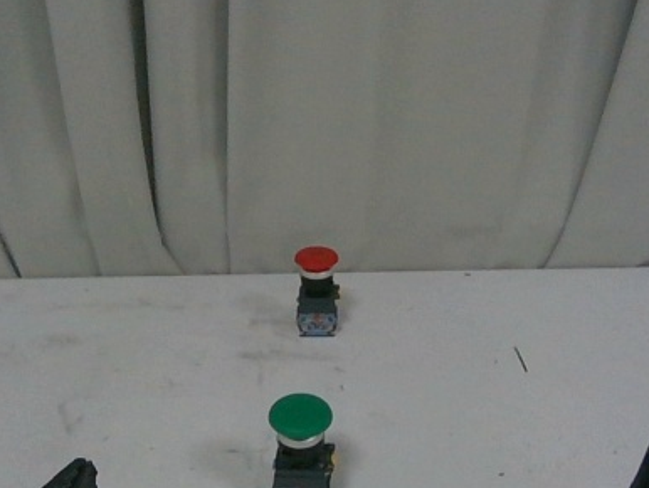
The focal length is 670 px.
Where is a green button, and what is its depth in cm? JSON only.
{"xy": [301, 416], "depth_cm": 41.2}
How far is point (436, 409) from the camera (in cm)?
52.2
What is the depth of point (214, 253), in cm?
69.8
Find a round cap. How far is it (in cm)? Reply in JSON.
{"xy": [316, 259], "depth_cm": 57.9}
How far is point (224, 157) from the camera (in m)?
0.634
